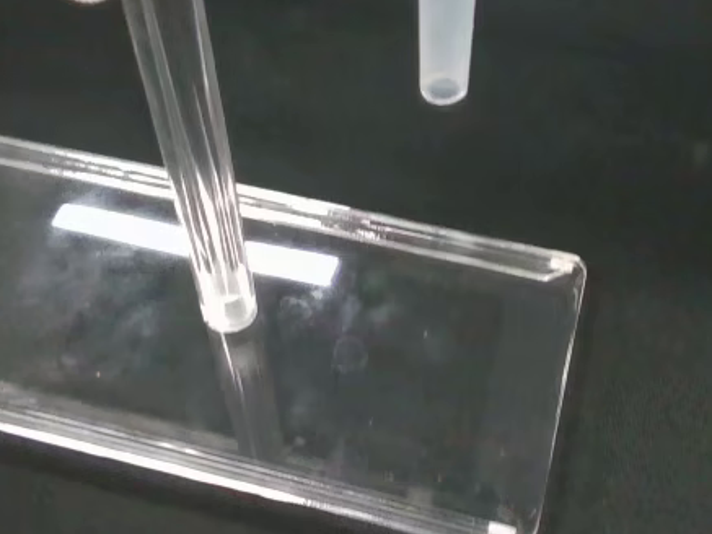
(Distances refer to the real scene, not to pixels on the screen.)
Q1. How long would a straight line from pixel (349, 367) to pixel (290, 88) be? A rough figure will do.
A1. 12 centimeters

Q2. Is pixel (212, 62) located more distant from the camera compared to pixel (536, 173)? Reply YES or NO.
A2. NO

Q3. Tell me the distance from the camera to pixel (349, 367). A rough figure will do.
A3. 29 centimeters

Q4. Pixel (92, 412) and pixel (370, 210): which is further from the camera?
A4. pixel (370, 210)

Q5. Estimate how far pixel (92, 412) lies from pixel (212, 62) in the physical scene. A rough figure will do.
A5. 11 centimeters

